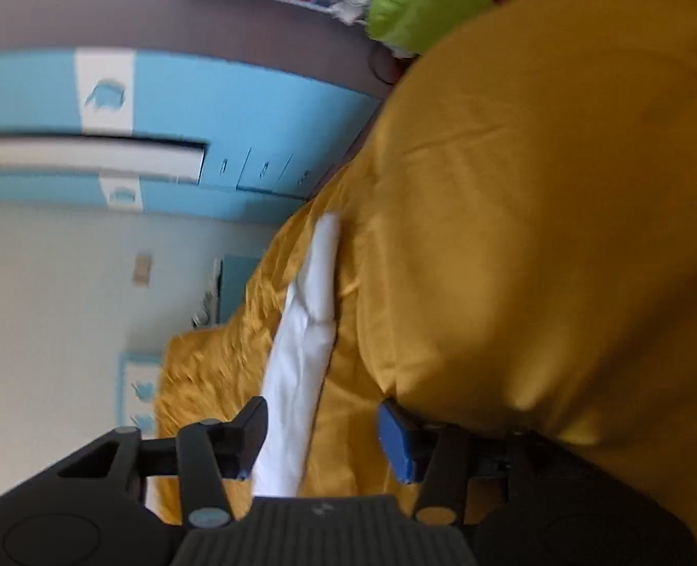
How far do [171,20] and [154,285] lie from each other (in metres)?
1.395

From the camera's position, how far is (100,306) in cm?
176.4

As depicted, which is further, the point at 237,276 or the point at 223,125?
the point at 237,276

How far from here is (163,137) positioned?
1.326m

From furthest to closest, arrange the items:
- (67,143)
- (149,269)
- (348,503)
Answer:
(149,269) → (67,143) → (348,503)

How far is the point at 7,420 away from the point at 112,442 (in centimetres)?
227.3

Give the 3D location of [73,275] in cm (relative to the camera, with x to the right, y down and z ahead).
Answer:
(-150.0, -6.9, 172.8)

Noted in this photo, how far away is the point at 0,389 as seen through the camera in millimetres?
1376

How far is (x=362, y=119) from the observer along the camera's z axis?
1.370 meters

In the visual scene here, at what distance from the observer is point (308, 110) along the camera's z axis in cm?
129.8

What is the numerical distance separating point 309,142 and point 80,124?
934mm

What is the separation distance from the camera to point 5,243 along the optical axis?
155.8 cm

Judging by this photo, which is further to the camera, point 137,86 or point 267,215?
point 267,215

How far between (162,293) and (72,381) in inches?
27.82

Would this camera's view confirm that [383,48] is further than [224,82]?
Yes

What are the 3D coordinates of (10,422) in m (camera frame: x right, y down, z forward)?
(-1.795, 0.705, 1.361)

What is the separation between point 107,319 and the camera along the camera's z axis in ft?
5.790

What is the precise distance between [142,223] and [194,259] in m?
0.383

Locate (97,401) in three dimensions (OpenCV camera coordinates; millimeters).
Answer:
(-1305, 601, 1633)

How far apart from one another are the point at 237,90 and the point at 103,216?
128.2cm

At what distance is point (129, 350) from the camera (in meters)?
1.780

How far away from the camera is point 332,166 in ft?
5.470

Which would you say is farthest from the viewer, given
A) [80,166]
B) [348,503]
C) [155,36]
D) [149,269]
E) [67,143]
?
[149,269]
